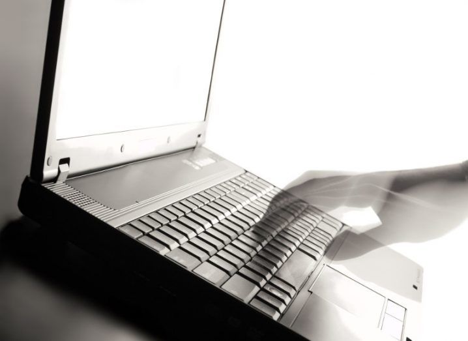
The silver laptop keyboard at pixel 242,239 has a depth from the camera of 18 inches.
